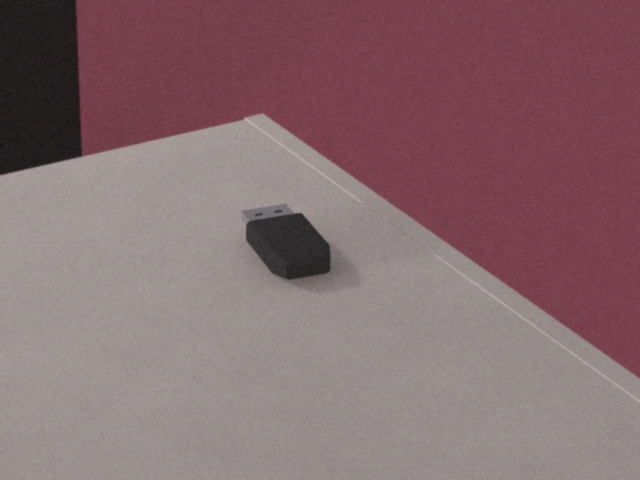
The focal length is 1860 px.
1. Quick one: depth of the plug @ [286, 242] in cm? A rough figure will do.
53
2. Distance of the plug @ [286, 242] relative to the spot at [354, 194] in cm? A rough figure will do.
5
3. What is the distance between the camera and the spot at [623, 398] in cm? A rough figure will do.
47
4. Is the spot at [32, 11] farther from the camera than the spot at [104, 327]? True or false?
true
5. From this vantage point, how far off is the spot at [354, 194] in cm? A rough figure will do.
57
